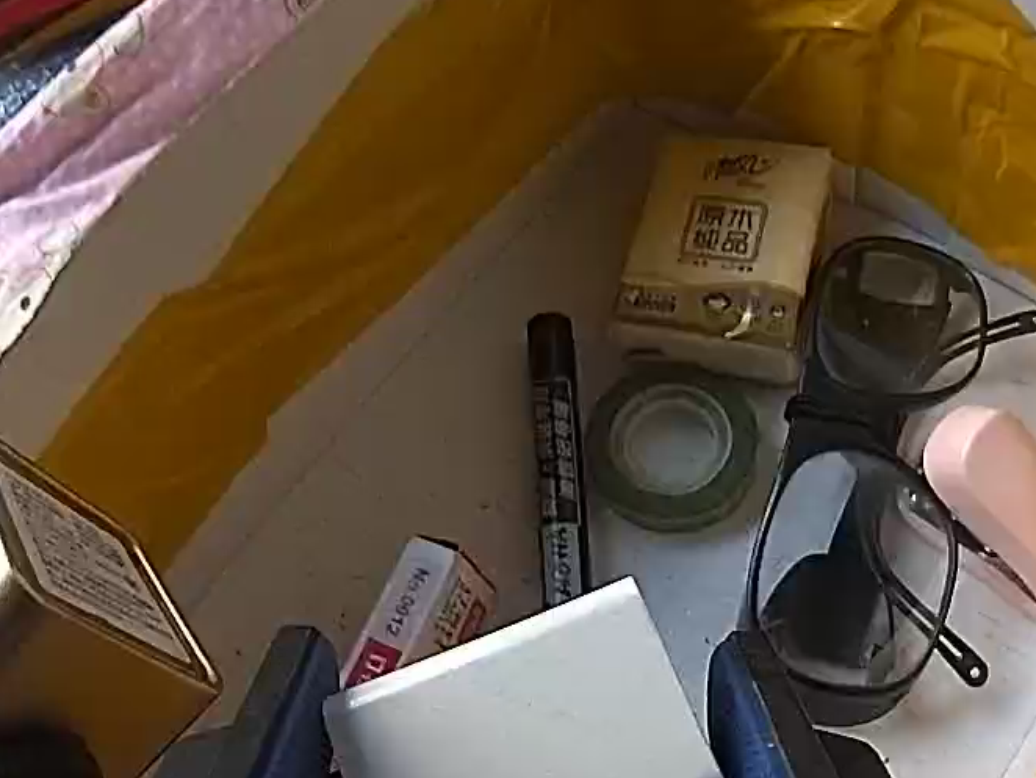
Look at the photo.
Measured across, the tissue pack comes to 5.3 centimetres.
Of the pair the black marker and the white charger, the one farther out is the black marker.
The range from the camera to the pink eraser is 20.6 centimetres.
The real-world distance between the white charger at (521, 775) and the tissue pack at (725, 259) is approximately 19.1 centimetres.
